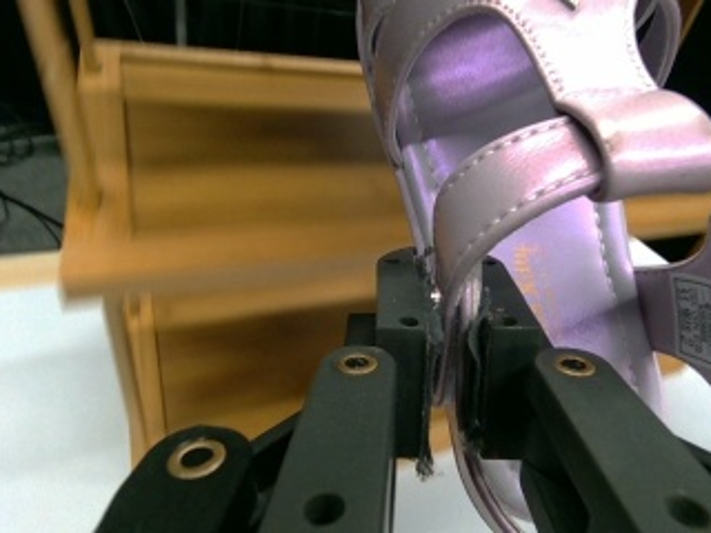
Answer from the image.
Input: Answer this for the image: the point at (518, 360) closer to the camera than the point at (545, 280)? Format: JSON
Output: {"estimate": true}
Input: whether the point at (549, 252) is farther from the viewer than the point at (154, 314)
Format: JSON
Output: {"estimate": false}
Input: Between the point at (256, 109) and the point at (181, 411), which is further from where the shot was taken? Format: JSON
Output: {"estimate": "point at (181, 411)"}
Input: The point at (165, 434) is how far from the camera, in centimeters? Format: JSON
Output: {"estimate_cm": 32}
Input: Judging from the image, how far is the point at (256, 109) from the point at (181, 411), in centimeters? Format: JSON
Output: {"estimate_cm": 20}
Input: Length of the straight line joining the point at (518, 360) and the point at (549, 252), in centimeters? Format: JSON
Output: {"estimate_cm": 9}
Input: If I drew a straight line from the point at (165, 434) to the point at (154, 314), how long would it be, in centimeters? Format: JSON
Output: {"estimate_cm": 11}
